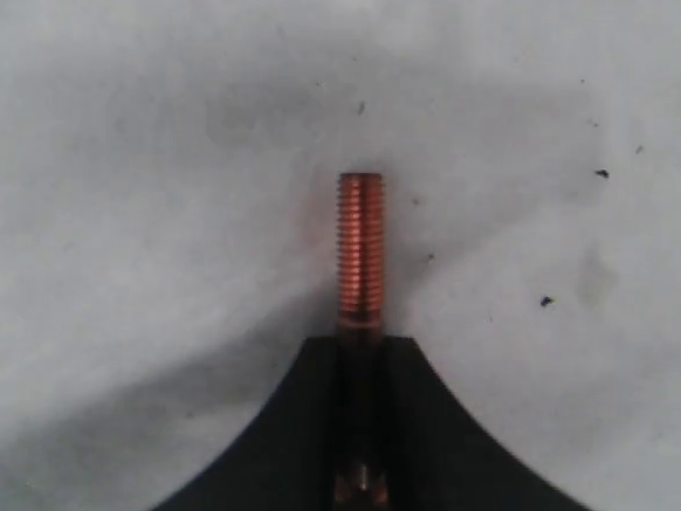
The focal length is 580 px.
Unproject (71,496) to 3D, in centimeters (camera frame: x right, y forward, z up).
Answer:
(-5.4, 12.1, -4.8)

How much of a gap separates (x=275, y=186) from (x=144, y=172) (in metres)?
0.024

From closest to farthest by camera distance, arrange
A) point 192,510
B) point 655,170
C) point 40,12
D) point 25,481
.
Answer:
point 192,510 < point 40,12 < point 25,481 < point 655,170

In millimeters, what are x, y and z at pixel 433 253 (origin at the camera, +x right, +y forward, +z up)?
(21, 129, 1)

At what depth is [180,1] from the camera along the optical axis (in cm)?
10.0

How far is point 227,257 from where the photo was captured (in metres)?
0.116

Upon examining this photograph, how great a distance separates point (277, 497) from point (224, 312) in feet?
0.186

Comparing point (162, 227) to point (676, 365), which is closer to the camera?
point (162, 227)

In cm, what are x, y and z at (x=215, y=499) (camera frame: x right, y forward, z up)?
(-1.4, 6.7, -2.7)

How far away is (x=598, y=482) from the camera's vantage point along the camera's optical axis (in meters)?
0.167

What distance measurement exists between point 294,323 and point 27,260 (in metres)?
0.051

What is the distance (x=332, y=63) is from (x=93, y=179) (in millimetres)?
49

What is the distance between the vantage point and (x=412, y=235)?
0.126m

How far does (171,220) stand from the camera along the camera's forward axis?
11.0cm

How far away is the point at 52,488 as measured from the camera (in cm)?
11.9

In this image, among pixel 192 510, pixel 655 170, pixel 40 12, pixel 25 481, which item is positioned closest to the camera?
pixel 192 510

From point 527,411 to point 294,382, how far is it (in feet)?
0.262

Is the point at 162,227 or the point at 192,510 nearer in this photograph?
the point at 192,510

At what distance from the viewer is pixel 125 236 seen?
10.9cm

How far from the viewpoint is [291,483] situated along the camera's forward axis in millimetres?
70

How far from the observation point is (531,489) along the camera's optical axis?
0.223 feet

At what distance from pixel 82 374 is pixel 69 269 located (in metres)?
0.021

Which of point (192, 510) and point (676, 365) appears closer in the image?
point (192, 510)
